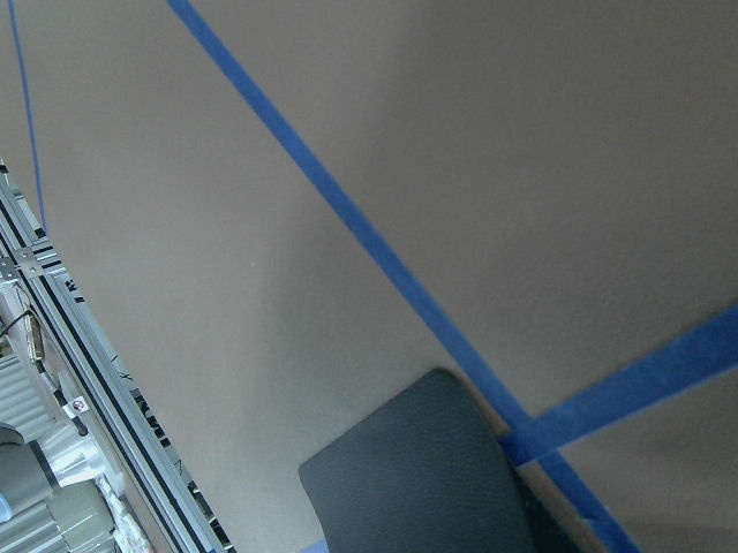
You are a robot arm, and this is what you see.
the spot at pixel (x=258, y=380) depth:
0.290 meters.
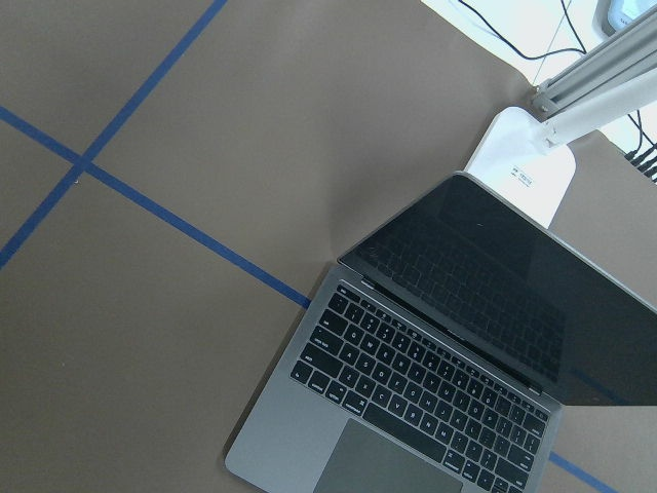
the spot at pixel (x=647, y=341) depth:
0.363 meters.
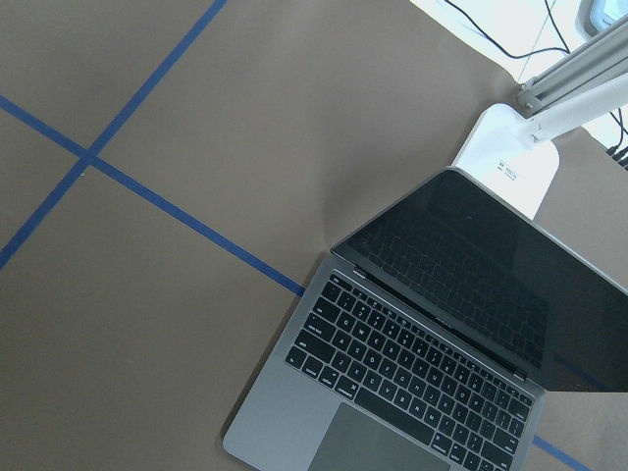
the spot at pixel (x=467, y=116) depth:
0.583 meters.
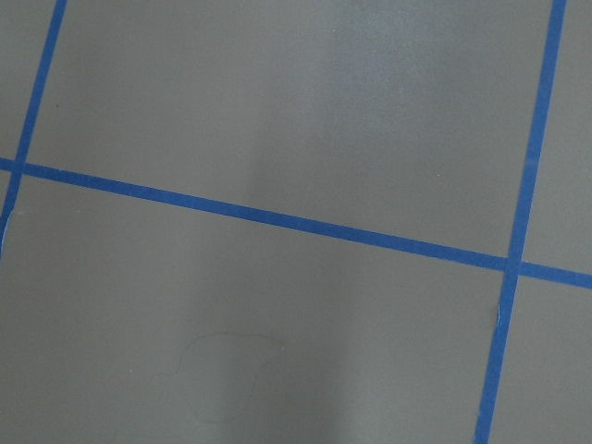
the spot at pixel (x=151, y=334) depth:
0.335 meters.
